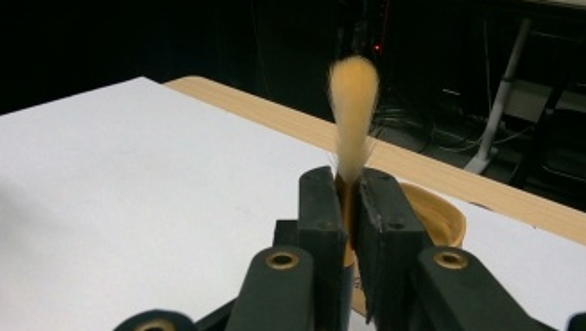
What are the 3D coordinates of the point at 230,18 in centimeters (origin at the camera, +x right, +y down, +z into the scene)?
(-24.2, -57.3, 154.7)

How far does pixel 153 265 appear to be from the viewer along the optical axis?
310 millimetres

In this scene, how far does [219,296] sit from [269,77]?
149.0 centimetres

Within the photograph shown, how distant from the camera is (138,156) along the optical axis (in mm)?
447

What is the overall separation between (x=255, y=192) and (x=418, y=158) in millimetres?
227

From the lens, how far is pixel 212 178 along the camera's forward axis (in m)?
0.41

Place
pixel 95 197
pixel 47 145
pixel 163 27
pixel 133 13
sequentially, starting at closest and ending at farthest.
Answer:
1. pixel 95 197
2. pixel 47 145
3. pixel 133 13
4. pixel 163 27

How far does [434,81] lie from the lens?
1.93 m

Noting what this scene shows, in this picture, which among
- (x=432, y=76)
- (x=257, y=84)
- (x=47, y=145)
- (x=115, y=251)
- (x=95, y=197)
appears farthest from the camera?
(x=432, y=76)

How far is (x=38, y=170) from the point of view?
419mm

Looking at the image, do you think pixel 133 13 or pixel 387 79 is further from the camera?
pixel 387 79

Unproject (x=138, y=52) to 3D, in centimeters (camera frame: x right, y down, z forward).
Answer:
(-55.7, -40.9, 144.9)

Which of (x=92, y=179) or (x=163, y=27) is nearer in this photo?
(x=92, y=179)

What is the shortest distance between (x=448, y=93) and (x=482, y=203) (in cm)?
165.4

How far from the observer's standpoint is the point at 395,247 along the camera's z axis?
0.07 m

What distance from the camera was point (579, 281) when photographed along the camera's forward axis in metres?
0.30

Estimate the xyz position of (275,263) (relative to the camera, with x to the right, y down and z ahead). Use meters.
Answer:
(-0.003, 0.017, 0.068)

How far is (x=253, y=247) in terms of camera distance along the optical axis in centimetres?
32.7

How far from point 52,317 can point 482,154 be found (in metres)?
1.67

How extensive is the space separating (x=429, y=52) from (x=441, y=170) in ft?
5.23

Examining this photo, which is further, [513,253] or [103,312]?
[513,253]

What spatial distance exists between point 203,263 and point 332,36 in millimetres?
1467

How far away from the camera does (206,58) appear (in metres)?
1.62
